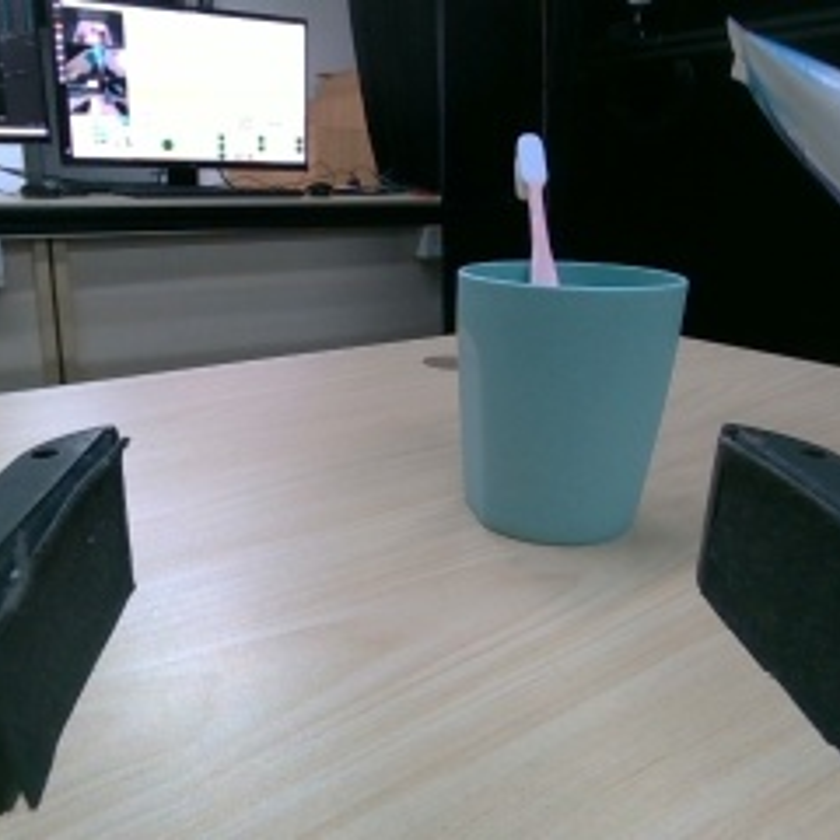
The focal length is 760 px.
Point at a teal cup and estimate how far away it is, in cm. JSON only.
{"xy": [568, 344], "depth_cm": 26.4}
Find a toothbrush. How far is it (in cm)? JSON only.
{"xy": [526, 148], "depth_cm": 35.2}
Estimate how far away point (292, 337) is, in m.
1.766
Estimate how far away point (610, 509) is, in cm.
29.3
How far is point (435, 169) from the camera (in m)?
2.020
